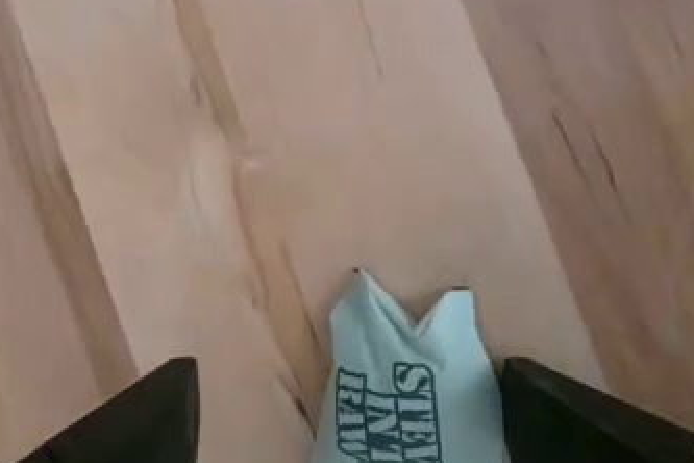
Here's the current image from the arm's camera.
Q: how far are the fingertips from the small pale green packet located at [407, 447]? 12 mm
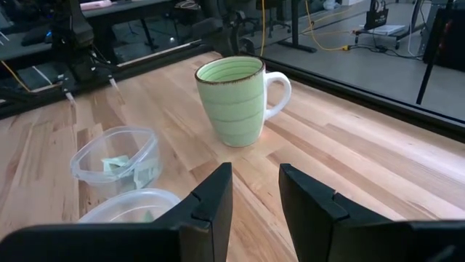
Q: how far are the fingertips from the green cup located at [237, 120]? 196 mm
